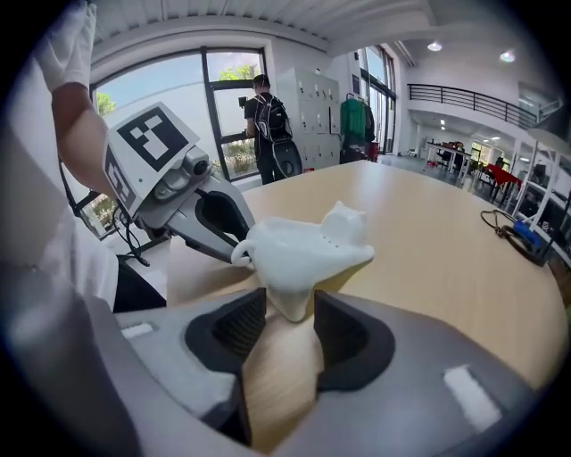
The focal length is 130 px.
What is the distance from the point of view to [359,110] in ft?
6.389

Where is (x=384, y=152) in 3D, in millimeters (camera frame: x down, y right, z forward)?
(-2709, 3657, 4169)

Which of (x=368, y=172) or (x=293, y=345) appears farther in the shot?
(x=368, y=172)

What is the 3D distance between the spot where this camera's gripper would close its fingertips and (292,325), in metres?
0.059

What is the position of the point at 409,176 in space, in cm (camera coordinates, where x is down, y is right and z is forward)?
(-21.8, 56.2, 48.5)

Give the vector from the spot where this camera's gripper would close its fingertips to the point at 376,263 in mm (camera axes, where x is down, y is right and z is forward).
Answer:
(6, 134, 62)

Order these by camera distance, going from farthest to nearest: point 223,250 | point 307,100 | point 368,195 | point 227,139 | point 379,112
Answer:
point 379,112
point 227,139
point 307,100
point 368,195
point 223,250

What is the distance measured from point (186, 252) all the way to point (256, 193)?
26.5 centimetres

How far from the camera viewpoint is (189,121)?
1.313 meters

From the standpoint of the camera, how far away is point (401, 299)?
0.120 meters

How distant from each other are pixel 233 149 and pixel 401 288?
229.9cm

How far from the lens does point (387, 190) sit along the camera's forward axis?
0.369 meters

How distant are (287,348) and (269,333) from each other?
2.5 centimetres

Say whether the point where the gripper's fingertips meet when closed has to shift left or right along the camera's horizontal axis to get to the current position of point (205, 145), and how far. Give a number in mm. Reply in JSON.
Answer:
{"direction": "left", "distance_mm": 1169}

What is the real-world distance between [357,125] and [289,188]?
2809mm

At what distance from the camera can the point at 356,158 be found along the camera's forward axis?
8.593ft

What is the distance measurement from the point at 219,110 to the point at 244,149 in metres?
0.700

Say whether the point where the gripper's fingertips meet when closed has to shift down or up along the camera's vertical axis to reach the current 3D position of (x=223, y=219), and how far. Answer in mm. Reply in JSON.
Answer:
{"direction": "up", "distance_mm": 59}

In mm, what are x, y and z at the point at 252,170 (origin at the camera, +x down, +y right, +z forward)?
(-880, -617, 2151)

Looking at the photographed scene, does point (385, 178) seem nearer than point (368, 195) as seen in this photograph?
No

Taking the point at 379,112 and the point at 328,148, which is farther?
the point at 379,112

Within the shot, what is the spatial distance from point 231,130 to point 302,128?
3.403 feet

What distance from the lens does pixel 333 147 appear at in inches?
75.29

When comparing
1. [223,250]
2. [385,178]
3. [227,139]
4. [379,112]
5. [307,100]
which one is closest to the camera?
[223,250]

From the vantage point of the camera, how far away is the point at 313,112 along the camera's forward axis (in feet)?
4.831

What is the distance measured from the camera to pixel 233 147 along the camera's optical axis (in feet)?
5.942

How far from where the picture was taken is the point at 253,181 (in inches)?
76.93
